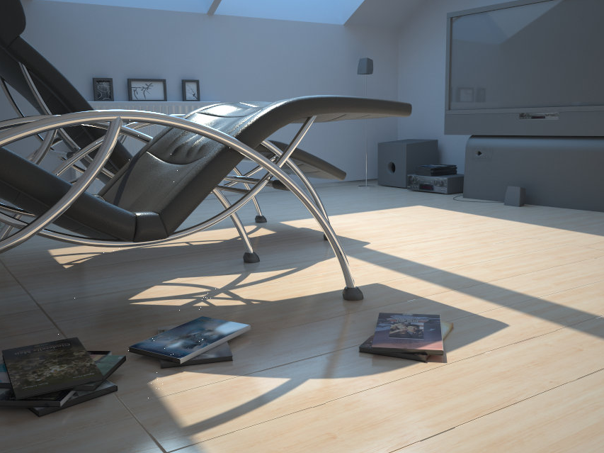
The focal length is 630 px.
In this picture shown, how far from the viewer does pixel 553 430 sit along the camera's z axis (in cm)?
127

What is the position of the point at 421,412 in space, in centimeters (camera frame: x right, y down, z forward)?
(26, 41, 137)

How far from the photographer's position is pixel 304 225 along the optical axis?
12.6 ft

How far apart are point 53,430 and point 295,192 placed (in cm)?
104

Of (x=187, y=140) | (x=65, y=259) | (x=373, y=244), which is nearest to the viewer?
(x=187, y=140)

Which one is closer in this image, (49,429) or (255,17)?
(49,429)

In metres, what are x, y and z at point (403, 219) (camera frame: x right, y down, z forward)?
(0.65, -0.05, 4.01)

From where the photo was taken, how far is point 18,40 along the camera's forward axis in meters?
2.47

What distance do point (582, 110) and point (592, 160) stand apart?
0.35 metres

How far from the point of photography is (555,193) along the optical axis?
4.39 meters

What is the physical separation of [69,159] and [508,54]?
3.35 metres

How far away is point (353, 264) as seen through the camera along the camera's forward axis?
279 centimetres

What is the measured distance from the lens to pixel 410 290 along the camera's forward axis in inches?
92.4

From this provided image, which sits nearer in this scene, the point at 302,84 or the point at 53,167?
the point at 53,167

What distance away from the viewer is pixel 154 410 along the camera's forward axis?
1.40 meters

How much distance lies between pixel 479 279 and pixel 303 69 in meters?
3.70

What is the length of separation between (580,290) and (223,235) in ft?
6.43

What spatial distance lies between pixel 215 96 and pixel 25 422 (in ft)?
13.8

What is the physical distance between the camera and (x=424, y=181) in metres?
5.41

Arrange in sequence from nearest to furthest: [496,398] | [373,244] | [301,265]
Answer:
[496,398] < [301,265] < [373,244]

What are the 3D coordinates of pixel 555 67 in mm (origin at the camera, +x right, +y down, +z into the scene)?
(1749, -1094, 4344)

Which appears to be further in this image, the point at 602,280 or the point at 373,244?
the point at 373,244

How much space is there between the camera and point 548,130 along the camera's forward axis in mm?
4422
